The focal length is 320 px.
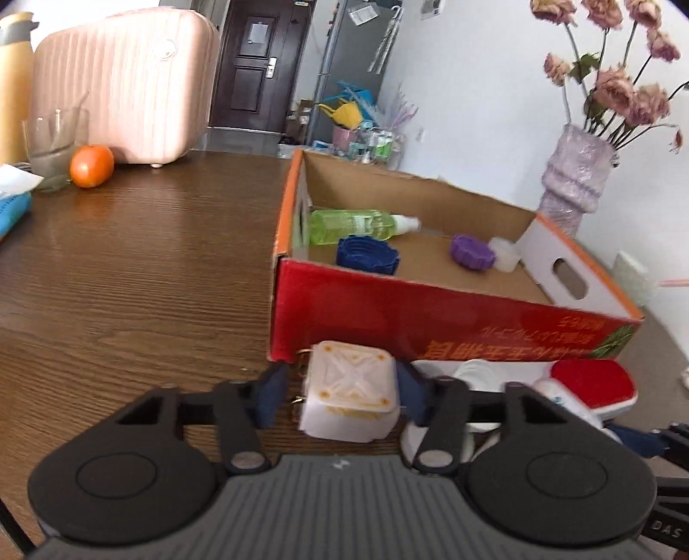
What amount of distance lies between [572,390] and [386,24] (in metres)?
3.113

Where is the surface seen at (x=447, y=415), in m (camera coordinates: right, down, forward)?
(0.028, 0.035, 0.079)

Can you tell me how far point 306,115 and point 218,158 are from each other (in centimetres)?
357.9

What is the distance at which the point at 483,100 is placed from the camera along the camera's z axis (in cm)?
112.8

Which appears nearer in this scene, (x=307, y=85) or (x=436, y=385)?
(x=436, y=385)

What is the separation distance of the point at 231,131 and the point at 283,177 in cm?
427.7

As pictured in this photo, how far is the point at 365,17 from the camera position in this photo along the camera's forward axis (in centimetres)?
208.2

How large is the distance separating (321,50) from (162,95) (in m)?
4.371

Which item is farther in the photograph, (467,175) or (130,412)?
(467,175)

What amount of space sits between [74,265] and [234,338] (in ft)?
0.530

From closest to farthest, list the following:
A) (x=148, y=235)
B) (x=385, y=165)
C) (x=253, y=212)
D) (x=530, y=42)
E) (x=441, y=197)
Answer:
1. (x=148, y=235)
2. (x=253, y=212)
3. (x=441, y=197)
4. (x=530, y=42)
5. (x=385, y=165)

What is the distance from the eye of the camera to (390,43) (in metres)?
2.249

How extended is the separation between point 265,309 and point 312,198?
0.177 m

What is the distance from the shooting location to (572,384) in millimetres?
179

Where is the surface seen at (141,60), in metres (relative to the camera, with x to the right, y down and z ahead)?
(-0.260, -0.294, 0.275)

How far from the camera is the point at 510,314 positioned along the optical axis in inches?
6.63

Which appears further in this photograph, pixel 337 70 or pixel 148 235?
pixel 337 70

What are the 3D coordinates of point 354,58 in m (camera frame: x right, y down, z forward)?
(0.105, -2.032, 2.335)

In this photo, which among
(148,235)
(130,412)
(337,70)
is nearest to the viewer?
(130,412)

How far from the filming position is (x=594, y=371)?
0.195 metres

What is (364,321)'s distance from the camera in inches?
6.37

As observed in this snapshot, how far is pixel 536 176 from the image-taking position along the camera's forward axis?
0.854 metres

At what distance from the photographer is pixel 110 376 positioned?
13.9cm
